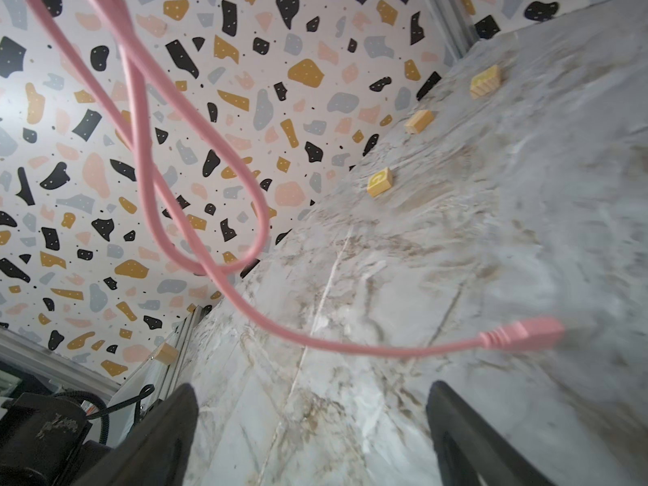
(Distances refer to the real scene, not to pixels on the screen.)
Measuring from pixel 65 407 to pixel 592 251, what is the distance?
0.50 meters

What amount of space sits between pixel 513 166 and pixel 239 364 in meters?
0.35

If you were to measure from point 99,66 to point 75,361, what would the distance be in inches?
22.91

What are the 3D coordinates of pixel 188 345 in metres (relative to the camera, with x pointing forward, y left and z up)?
(0.495, 0.251, -0.177)

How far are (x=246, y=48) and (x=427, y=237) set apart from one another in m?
0.43

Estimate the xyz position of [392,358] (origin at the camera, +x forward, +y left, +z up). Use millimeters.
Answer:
(200, -49, -78)

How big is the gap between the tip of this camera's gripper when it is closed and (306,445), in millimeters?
141

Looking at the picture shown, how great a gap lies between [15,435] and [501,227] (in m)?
0.48

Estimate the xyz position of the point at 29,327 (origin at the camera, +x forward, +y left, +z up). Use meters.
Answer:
(0.546, 0.619, -0.167)

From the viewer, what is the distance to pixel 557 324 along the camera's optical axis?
148 mm

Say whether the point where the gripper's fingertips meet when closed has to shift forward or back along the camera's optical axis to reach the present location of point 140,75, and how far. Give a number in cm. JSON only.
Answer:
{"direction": "back", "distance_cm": 1.9}

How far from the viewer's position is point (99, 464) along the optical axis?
0.199ft

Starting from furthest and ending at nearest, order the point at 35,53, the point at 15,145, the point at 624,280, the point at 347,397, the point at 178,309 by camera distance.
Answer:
the point at 178,309 > the point at 15,145 > the point at 35,53 > the point at 347,397 > the point at 624,280

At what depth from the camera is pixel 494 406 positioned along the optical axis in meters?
0.14

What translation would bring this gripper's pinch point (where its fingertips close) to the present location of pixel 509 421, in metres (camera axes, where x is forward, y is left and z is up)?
(0.043, -0.095, -0.031)

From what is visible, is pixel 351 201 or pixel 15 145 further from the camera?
pixel 15 145

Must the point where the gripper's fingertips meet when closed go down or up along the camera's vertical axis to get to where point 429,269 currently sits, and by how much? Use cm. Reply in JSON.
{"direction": "up", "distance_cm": 2.9}

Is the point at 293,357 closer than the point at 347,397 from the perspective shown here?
No

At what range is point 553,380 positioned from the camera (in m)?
0.14

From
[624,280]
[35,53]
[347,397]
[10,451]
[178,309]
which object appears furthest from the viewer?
[178,309]

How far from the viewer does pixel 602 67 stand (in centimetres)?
24.3

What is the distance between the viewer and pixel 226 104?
1.577ft

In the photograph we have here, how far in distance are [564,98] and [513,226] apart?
0.456 feet

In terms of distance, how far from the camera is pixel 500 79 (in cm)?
33.9

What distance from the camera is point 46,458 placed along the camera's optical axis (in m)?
0.26

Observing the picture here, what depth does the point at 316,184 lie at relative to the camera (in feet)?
1.85
